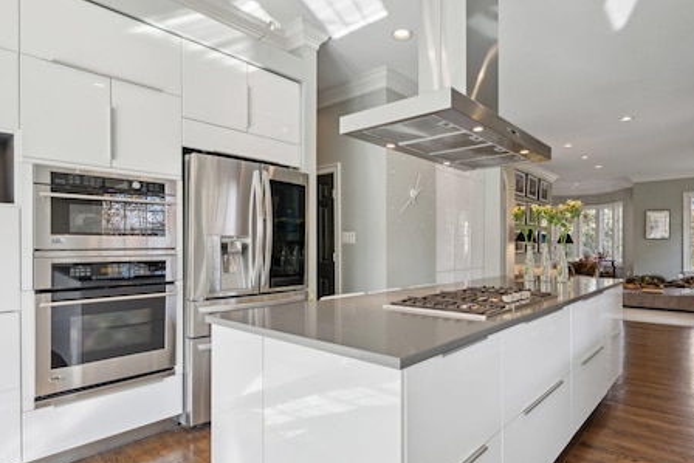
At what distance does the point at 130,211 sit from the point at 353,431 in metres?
1.99

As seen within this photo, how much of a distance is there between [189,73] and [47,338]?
5.50 ft

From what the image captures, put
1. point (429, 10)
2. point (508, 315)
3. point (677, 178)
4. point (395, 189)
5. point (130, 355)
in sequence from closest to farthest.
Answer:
point (508, 315) → point (429, 10) → point (130, 355) → point (395, 189) → point (677, 178)

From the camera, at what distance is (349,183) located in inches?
171

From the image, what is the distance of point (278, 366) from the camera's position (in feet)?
4.60

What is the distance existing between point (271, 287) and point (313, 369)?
188 cm

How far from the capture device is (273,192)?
3134 millimetres

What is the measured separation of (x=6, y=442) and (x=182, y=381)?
824mm

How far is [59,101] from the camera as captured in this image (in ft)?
7.78

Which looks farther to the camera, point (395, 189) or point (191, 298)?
point (395, 189)

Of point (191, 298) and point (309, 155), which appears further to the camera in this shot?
point (309, 155)

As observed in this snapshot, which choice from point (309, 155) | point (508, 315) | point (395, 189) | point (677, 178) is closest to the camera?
point (508, 315)

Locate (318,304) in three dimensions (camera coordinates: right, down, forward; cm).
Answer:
(-12, 35, 202)

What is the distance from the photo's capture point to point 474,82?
6.89ft

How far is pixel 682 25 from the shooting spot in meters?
2.97

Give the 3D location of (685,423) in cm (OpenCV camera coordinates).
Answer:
(214, 121, 242)

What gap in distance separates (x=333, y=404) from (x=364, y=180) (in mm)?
3160

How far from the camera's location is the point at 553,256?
3599mm

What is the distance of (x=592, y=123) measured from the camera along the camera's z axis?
5.39 meters

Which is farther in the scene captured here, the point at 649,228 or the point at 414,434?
the point at 649,228

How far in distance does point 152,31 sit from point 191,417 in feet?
7.55

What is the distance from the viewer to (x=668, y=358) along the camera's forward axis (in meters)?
3.82

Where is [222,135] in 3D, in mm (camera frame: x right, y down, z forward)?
(-793, -617, 2964)
